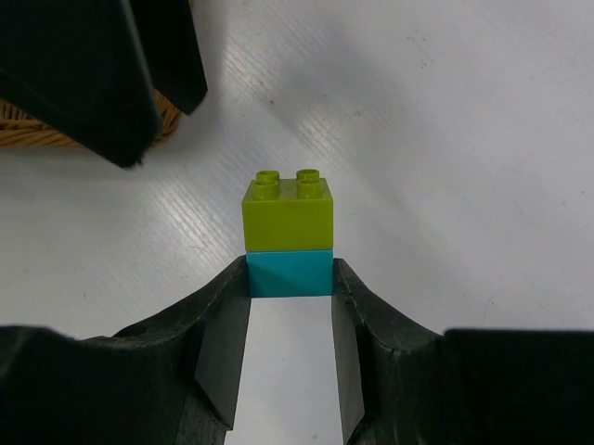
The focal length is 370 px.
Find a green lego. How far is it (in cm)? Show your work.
Pixel: (288, 212)
Edge pixels: (242, 211), (332, 209)
Apparent span = sqrt((332 - 242)^2 + (211 - 209)^2) = 90 px
True span: about 3.1 cm
Depth = focal length * true span / apparent span = 370 * 3.1 / 90 = 12.7 cm
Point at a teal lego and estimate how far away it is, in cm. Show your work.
Pixel: (293, 273)
Edge pixels: (248, 275), (331, 272)
Apparent span = sqrt((331 - 248)^2 + (275 - 272)^2) = 83 px
True span: about 3.0 cm
Depth = focal length * true span / apparent span = 370 * 3.0 / 83 = 13.4 cm
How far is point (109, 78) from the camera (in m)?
0.07
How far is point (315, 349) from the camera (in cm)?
26.2
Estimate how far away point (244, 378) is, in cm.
26.5
